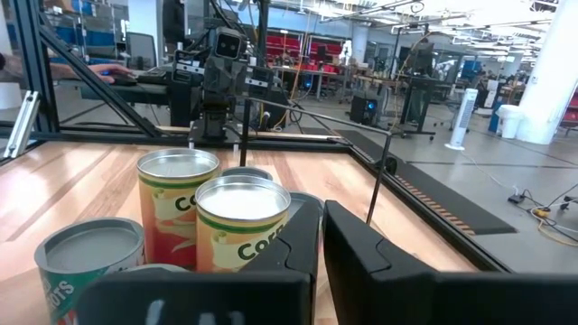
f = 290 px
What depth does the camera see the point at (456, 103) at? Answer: From the lens, the point at (456, 103) is about 4.93 m away.
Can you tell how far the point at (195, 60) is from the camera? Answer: The camera sees the point at (195, 60) at a depth of 0.54 m.
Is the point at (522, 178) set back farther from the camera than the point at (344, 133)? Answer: Nope.
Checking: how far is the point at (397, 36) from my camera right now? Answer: The camera is separated from the point at (397, 36) by 4.55 m.
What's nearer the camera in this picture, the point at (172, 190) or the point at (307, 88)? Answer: Comparing how far the point at (172, 190) and the point at (307, 88) are from the camera, the nearer is the point at (172, 190).
